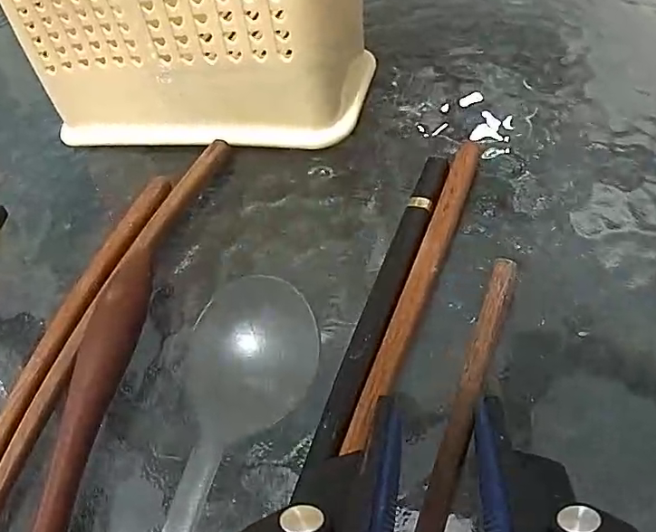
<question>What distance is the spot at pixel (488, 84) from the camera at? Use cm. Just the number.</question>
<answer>20.8</answer>
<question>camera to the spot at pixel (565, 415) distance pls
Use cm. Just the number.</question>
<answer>12.5</answer>
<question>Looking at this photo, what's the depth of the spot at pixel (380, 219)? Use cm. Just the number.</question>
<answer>17.2</answer>
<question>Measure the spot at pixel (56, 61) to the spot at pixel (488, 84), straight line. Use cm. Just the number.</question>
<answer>17.2</answer>
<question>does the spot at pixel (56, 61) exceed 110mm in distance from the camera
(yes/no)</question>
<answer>Yes.</answer>
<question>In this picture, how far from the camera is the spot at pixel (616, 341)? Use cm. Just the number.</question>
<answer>13.5</answer>
